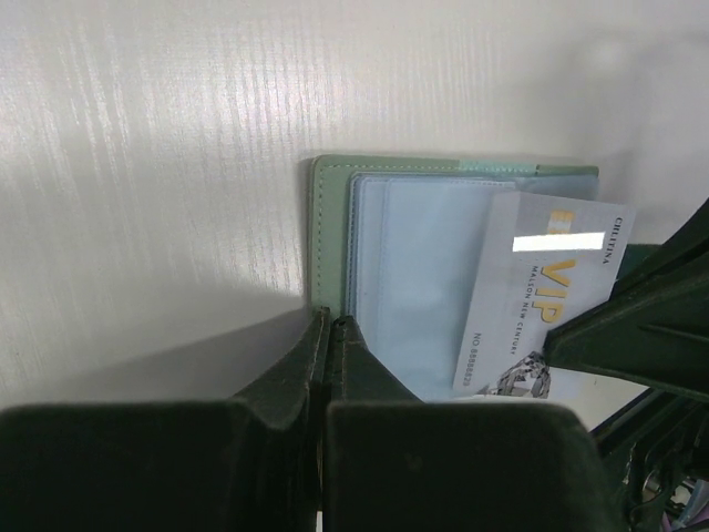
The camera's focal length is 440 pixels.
Q1. Checking: how far is the credit card @ <538, 321> from my camera right now? Reply in plain English.
A1. It's roughly 17.2 cm from the lens.

Q2. Checking: how far is pixel <664, 417> from my camera right now? Reply in plain English.
A2. It's roughly 34.9 cm from the lens.

Q3. Checking: how far is pixel <614, 400> from my camera right now? Reply in plain English.
A3. It's roughly 29.6 cm from the lens.

Q4. Checking: how far is pixel <634, 482> from my camera right now? Reply in plain English.
A4. It's roughly 33.4 cm from the lens.

Q5. Checking: how far is pixel <20, 141> from my camera right now? Reply in plain English.
A5. It's roughly 9.8 cm from the lens.

Q6. Checking: how far is pixel <459, 75> from my camera right now? Reply in plain English.
A6. It's roughly 16.5 cm from the lens.

